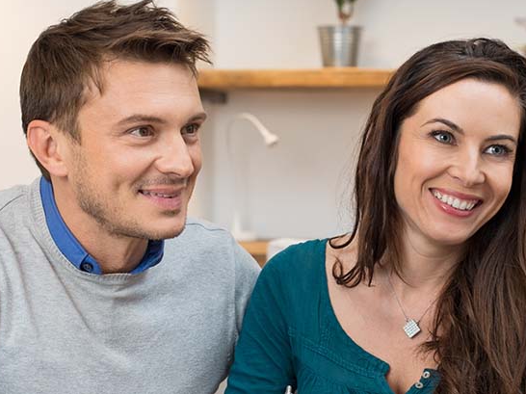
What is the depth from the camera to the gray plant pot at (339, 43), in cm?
344.9
